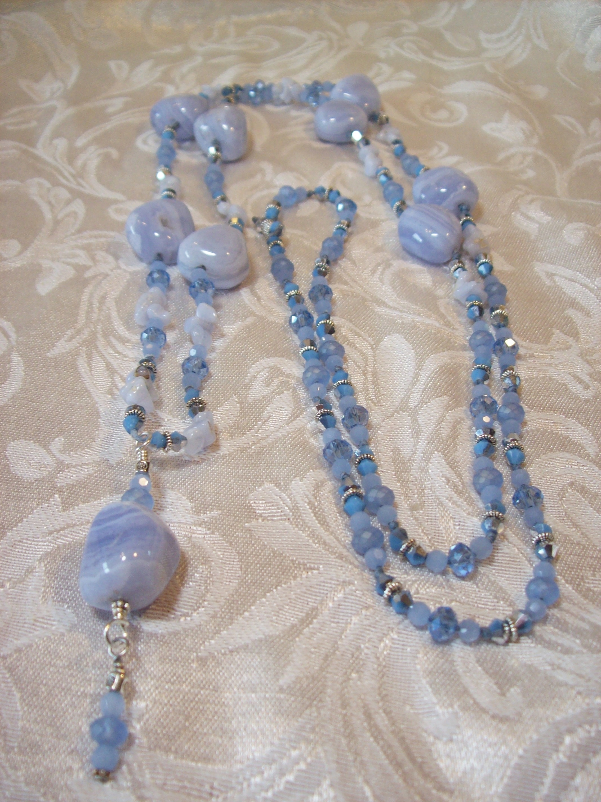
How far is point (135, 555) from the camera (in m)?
0.142
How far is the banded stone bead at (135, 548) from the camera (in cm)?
15.0
